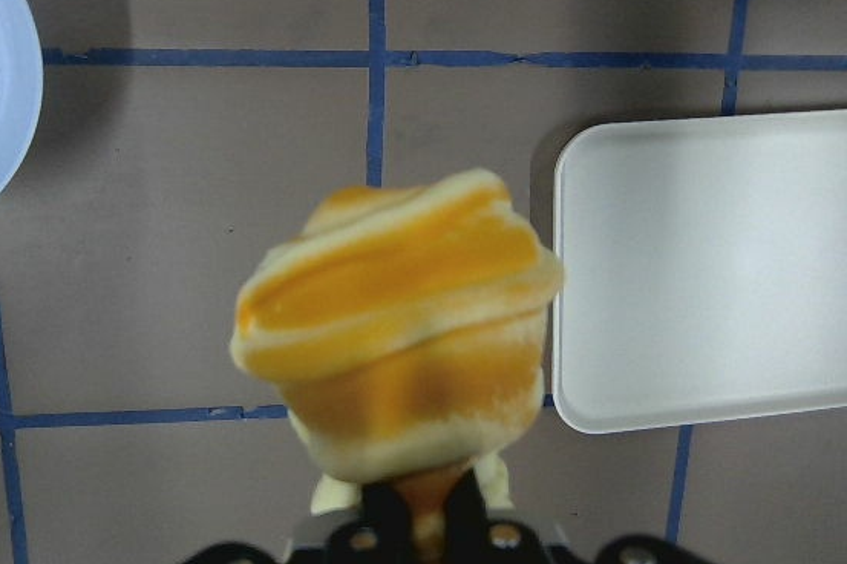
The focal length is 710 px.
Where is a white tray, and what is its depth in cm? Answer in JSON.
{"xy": [702, 229], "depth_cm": 49.0}
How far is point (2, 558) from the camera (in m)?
0.494
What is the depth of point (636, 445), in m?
0.525
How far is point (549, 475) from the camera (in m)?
0.524
